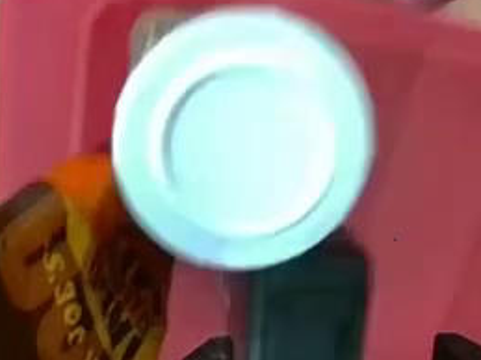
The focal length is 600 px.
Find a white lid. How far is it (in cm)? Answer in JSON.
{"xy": [244, 136], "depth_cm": 10.2}
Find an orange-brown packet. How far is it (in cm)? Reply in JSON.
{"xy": [62, 316], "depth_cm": 11.7}
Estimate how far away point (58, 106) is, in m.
0.197
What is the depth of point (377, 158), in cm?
22.1
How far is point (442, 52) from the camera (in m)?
0.209
